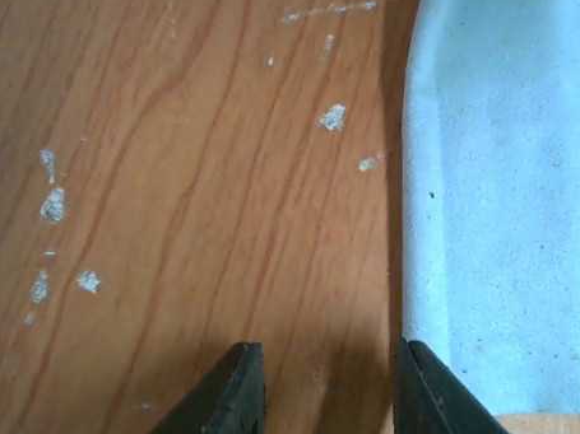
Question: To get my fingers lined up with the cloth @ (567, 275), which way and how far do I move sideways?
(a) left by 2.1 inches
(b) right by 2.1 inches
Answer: b

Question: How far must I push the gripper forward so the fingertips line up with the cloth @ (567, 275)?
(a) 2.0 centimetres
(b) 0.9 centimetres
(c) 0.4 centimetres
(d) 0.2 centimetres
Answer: a

